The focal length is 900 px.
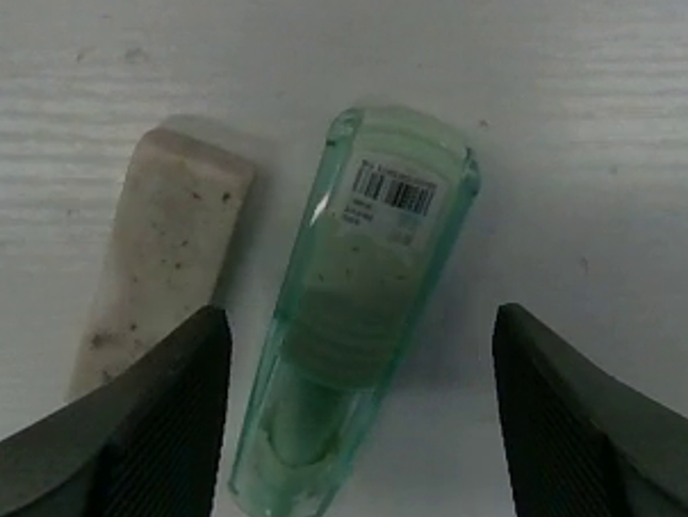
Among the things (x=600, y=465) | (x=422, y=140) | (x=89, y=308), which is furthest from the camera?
(x=89, y=308)

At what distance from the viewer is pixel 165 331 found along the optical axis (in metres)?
0.167

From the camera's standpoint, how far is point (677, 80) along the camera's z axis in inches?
5.91

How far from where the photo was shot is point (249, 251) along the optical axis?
0.167 meters

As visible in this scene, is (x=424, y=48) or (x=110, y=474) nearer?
(x=110, y=474)

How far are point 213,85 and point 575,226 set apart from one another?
0.069 meters

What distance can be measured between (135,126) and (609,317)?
0.307 ft

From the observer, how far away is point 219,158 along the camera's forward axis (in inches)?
6.24

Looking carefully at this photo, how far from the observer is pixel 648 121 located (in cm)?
15.3

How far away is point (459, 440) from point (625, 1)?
8.9cm

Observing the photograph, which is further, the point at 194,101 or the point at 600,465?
the point at 194,101

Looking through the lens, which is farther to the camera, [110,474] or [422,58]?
[422,58]

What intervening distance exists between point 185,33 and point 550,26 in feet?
0.204

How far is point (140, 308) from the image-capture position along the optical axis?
6.55 inches

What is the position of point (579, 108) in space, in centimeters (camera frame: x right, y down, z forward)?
(4.1, -2.6, 15.3)

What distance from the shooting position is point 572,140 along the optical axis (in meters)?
0.155

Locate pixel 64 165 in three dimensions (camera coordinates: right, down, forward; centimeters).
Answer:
(-5.1, -1.7, 16.4)

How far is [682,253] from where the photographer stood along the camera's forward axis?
0.161 meters

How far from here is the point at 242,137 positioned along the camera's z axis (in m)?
0.160

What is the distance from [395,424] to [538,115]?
67 millimetres

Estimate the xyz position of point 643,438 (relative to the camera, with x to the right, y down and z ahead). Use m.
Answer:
(0.030, 0.018, 0.090)

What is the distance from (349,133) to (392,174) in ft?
0.033

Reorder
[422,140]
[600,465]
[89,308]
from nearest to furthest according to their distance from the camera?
[600,465] → [422,140] → [89,308]
